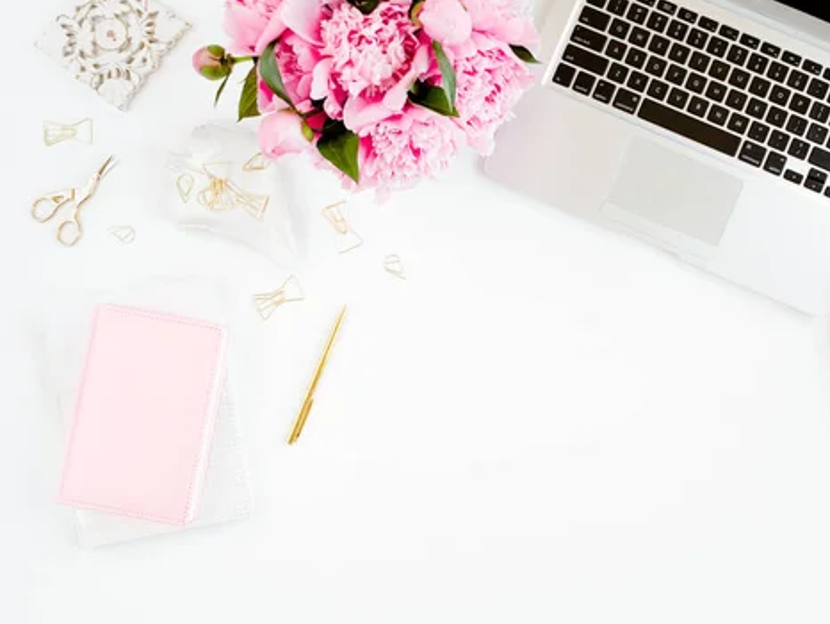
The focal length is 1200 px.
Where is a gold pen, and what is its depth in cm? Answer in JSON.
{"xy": [316, 380], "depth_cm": 104.0}
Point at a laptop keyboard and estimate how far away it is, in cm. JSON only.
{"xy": [720, 88], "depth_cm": 103.9}
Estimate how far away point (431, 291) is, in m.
1.053
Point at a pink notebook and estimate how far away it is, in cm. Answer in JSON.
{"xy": [145, 416], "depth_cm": 99.5}
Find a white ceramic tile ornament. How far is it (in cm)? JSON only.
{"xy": [113, 36], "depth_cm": 105.2}
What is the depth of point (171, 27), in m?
1.053
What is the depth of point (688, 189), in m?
1.043
